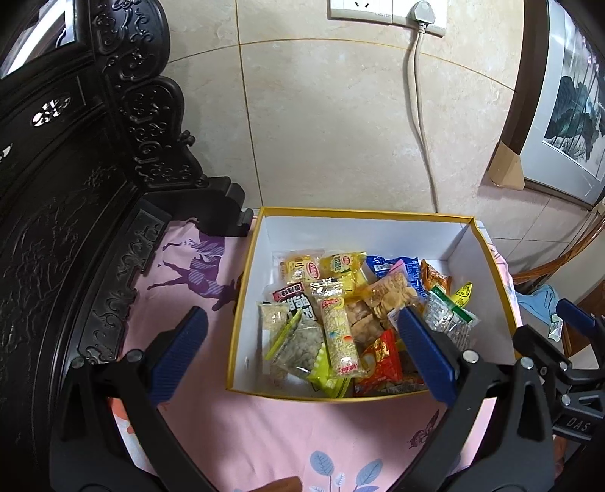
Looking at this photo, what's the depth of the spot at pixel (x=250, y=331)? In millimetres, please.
251 millimetres

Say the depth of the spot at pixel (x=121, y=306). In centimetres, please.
26.4 centimetres

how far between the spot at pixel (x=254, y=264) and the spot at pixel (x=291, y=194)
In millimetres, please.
227 millimetres

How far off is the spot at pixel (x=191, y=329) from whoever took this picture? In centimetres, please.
9.3 centimetres

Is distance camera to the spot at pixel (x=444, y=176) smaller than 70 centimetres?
yes

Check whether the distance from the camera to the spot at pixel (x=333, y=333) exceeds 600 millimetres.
no

